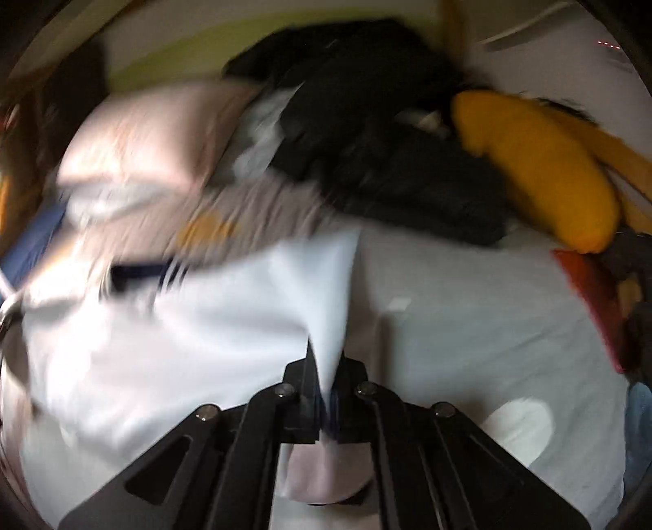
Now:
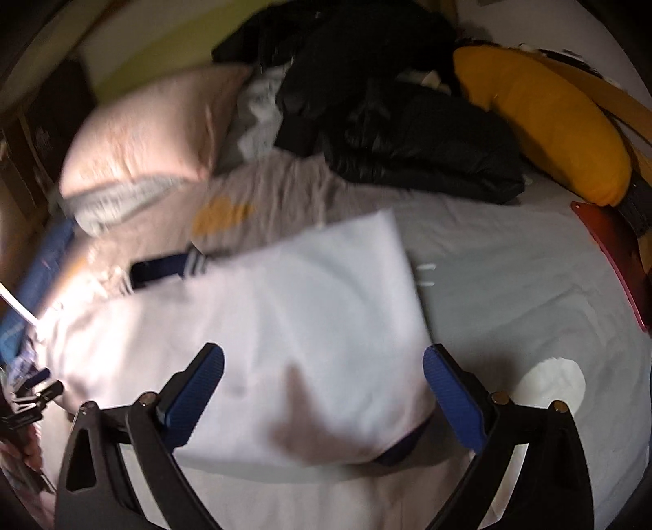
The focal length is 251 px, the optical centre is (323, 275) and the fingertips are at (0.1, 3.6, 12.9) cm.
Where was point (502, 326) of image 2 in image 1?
[471, 365]
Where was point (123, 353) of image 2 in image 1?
[90, 354]
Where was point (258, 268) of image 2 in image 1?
[226, 282]
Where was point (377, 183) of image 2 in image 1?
[363, 216]
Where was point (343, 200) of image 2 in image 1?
[324, 230]
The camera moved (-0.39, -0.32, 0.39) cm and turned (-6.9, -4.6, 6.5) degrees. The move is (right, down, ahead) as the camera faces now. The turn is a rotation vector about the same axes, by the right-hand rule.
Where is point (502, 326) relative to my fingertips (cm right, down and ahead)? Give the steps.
In image 1: (471, 365)
Lens distortion: too large to triangulate
Depth: about 16.9 cm
Right of the camera: about 15.1 cm
Down from the camera: about 4.3 cm
Offset = (right, down, depth) - fingertips = (15.1, 4.3, 16.9) - (0.1, 3.6, 12.9) = (15.0, 0.7, 4.0) cm
If I closed now, would that point be between the fingertips? no
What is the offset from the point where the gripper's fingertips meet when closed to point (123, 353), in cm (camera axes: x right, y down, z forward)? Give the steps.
In image 1: (90, 354)
Lens distortion: too large to triangulate
Depth: about 20.1 cm
Right of the camera: about -22.2 cm
Down from the camera: about 8.7 cm
Offset = (right, down, depth) - fingertips = (-22.2, 8.7, 20.1) - (0.1, 3.6, 12.9) = (-22.3, 5.1, 7.2) cm
If I closed now, would that point be between the fingertips? no
